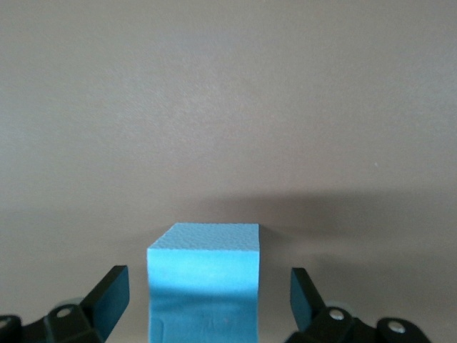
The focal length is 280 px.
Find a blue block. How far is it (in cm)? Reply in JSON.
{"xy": [203, 250], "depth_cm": 13.9}
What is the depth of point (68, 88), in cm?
20.1
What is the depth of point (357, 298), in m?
0.190
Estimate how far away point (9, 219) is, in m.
0.210
